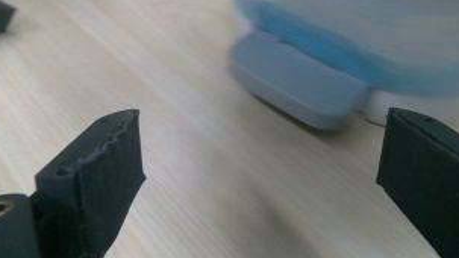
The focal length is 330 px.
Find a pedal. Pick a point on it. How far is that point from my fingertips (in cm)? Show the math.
Where the fingertips would meet: pixel (257, 128), depth ≈ 11.2 cm
Pedal: pixel (299, 82), depth ≈ 15.3 cm
Ahead = object depth − fingertip depth = 15.3 − 11.2 = 4.1 cm
Right of the fingertips ≈ 2.3 cm
Down from the fingertips ≈ -1.8 cm
Straight-line distance = √(ahead² + right² + down²) = √(4.1² + 2.3² + (-1.8)²) = 5.0 cm
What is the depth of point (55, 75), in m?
0.199
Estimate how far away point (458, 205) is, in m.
0.066
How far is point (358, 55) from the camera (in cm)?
14.0
